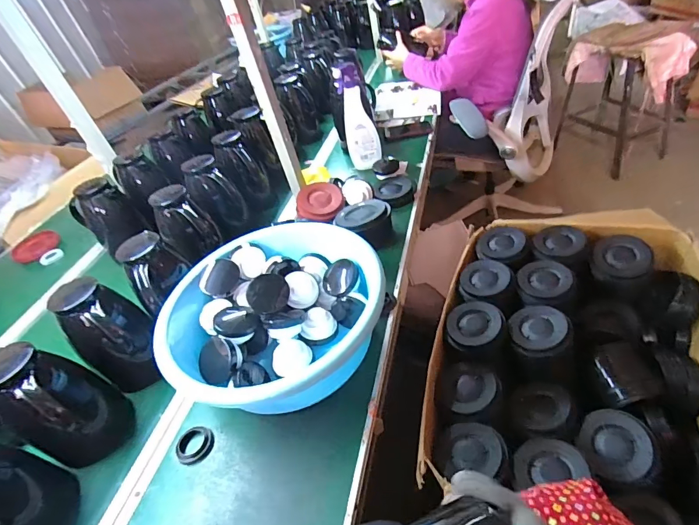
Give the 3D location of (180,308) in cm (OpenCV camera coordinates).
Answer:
(-29.4, 8.1, 73.5)

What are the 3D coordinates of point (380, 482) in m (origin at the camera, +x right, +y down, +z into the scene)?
(0.079, 0.533, 0.968)

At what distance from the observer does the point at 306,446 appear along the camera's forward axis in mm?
648

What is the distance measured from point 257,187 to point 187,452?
64.3 centimetres

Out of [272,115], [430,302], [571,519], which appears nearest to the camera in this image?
[571,519]

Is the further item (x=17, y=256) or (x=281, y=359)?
(x=17, y=256)

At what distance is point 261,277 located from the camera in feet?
2.534

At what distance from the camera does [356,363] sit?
0.711 metres

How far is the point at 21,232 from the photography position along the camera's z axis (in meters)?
1.264

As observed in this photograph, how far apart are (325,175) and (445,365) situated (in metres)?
0.615

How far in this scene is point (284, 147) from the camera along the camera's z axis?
1022mm

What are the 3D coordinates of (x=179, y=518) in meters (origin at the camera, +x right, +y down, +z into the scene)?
(-0.241, 0.367, 0.600)

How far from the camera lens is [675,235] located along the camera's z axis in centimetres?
83.1

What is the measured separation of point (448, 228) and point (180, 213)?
88.0 centimetres

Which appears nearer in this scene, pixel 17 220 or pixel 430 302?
pixel 430 302

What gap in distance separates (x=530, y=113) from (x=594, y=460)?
1.329m

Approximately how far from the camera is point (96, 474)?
2.231 feet

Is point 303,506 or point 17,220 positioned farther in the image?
point 17,220

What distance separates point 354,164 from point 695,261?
868 mm

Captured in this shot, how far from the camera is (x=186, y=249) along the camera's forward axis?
0.924m

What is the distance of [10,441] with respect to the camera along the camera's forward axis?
24.88 inches

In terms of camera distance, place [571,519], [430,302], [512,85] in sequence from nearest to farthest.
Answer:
[571,519] < [430,302] < [512,85]

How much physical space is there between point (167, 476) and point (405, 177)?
2.714 feet
